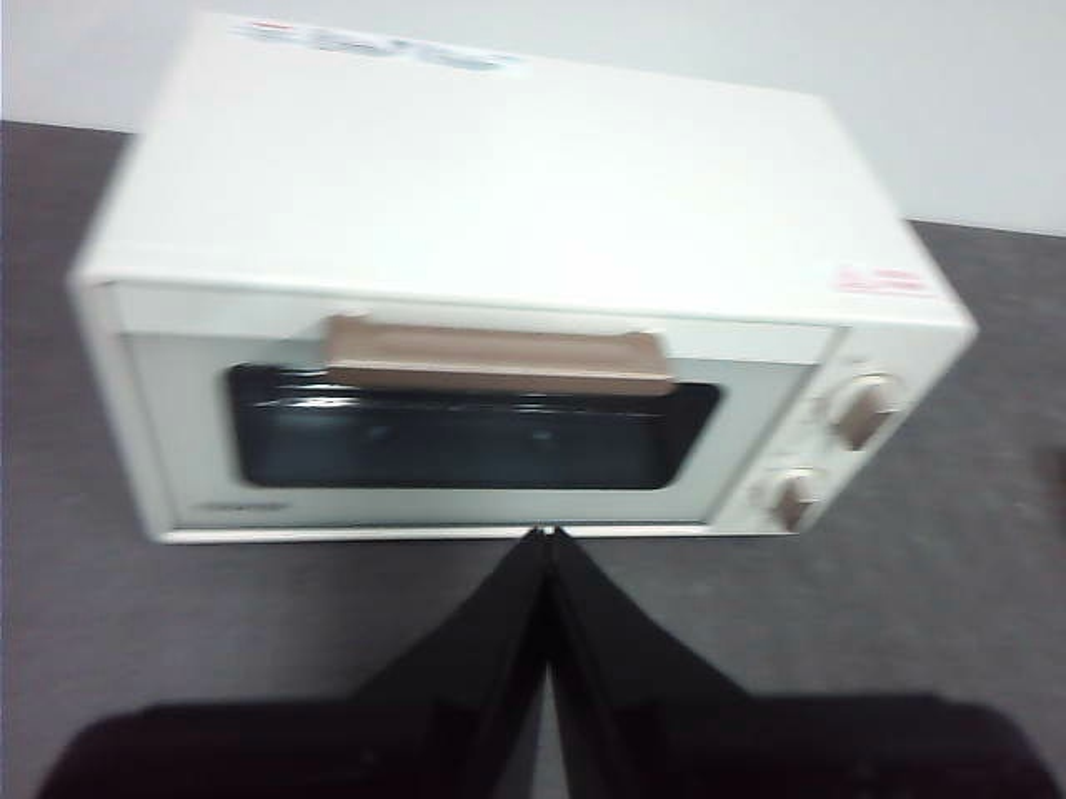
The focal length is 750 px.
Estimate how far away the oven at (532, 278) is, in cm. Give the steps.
True size ≈ 36.0 cm
Opposite edges: (72, 278), (943, 278)
Size in pixels = 943 - 72 = 871 px
Depth = focal length × true size / size in pixels = 750 × 36.0 / 871 = 31.0 cm
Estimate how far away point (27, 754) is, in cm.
34.2
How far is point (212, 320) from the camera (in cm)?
28.5
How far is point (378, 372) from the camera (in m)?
0.280
